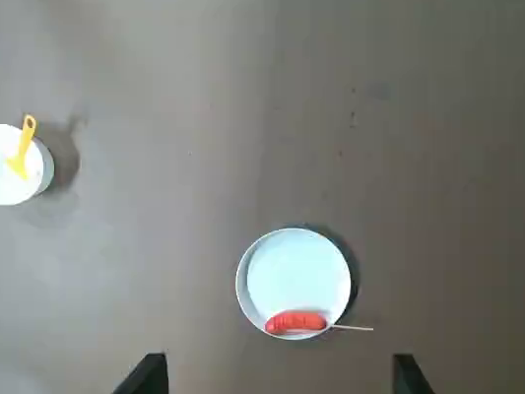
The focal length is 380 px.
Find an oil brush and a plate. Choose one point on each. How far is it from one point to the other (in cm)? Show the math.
Oil brush: pixel (26, 149), depth: about 56.4 cm
Plate: pixel (295, 263), depth: about 62.1 cm
Gap across the image: about 43.7 cm
Depth gap = 62.1 - 56.4 = 5.7 cm
Distance = sqrt(gap across the image^2 + depth gap^2) = sqrt(43.7^2 + 5.7^2) = 44.1 cm
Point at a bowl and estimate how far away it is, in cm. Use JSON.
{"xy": [36, 176], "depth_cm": 58.5}
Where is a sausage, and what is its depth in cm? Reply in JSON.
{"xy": [295, 322], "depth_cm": 60.9}
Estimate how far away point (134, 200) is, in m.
0.613
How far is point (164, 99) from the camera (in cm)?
59.5
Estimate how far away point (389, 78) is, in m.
0.591
